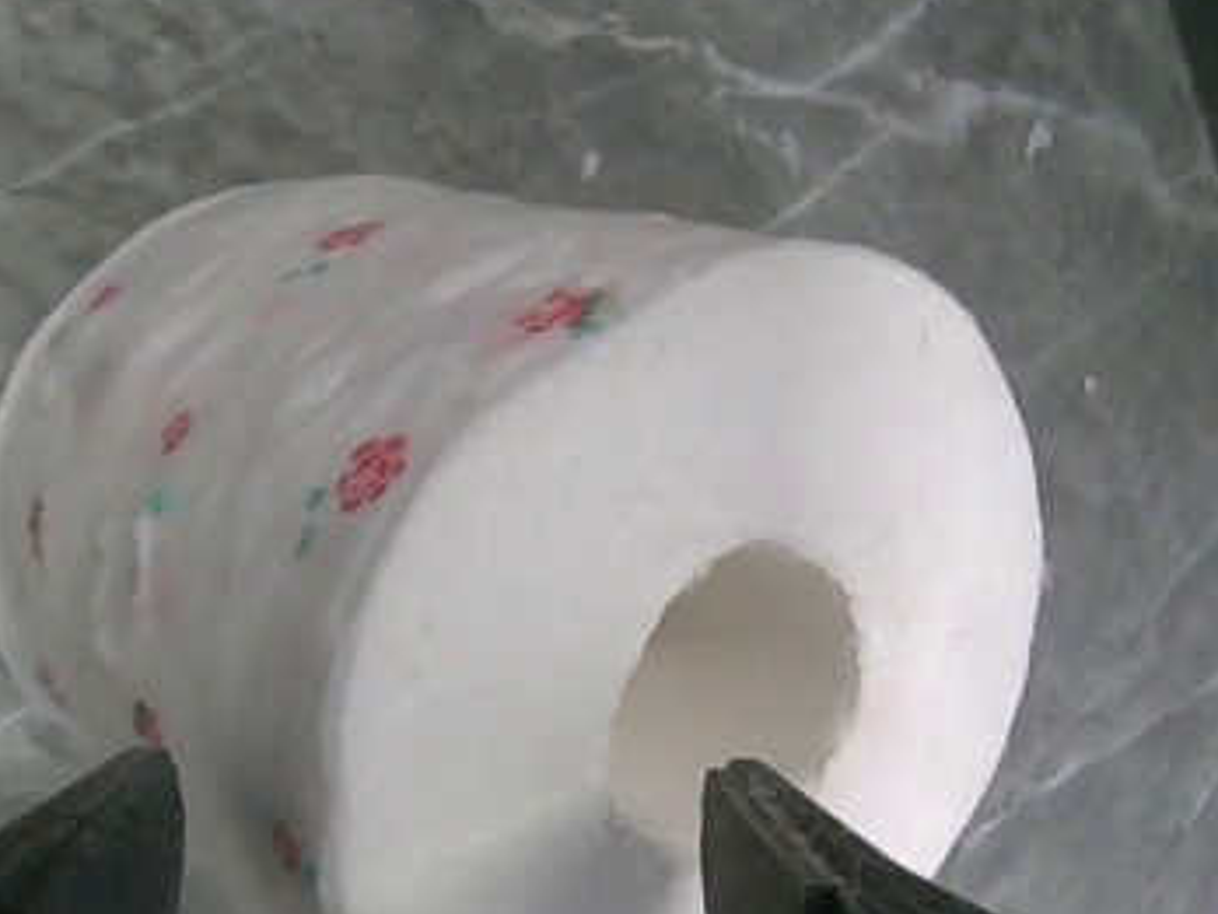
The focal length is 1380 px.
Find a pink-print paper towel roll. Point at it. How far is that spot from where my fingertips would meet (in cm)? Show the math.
Where the fingertips would meet: at (466, 769), depth ≈ 14.9 cm
Pink-print paper towel roll: at (456, 516), depth ≈ 12.7 cm
Ahead = object depth - fingertip depth = 12.7 - 14.9 = -2.2 cm
Right of the fingertips ≈ 0.0 cm
Down from the fingertips ≈ -2.6 cm
Total distance = √(ahead² + right² + down²) = √((-2.2)² + 0.0² + (-2.6)²) = 3.4 cm
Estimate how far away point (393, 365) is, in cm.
14.1
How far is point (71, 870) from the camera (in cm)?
11.5
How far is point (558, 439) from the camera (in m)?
0.130
